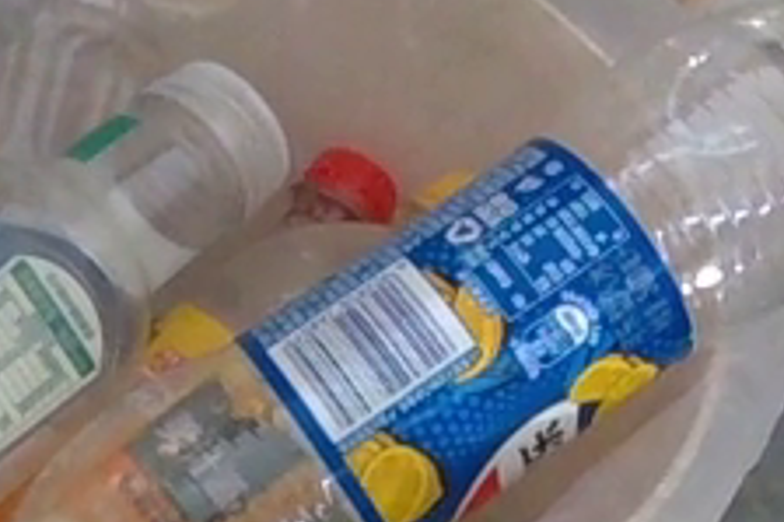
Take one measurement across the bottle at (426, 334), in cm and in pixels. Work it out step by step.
True span ≈ 5.2 cm
Opposite edges: (372, 254), (519, 472)
Apparent span = √((519 − 372)² + (472 − 254)²) = 263 px
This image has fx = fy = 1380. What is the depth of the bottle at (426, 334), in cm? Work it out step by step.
Depth = focal length × true span ÷ apparent span = 1380 × 5.2 ÷ 263 = 27.3 cm
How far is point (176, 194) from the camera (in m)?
0.33
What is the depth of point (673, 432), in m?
0.28
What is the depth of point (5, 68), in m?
0.35
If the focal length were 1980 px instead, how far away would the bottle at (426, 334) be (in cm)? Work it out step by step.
Depth = focal length × true span ÷ apparent span = 1980 × 5.2 ÷ 263 = 39.1 cm
